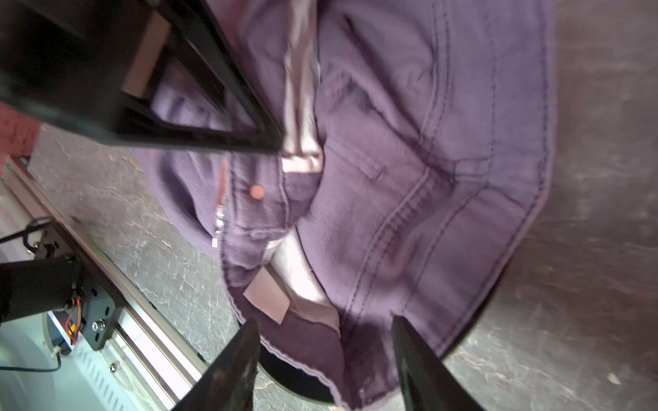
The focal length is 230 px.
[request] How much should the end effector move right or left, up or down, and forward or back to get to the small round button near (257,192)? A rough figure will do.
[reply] Left 4 centimeters, then up 3 centimeters, then forward 6 centimeters.
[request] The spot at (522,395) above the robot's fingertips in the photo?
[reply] No.
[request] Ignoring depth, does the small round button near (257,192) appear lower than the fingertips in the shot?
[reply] No.
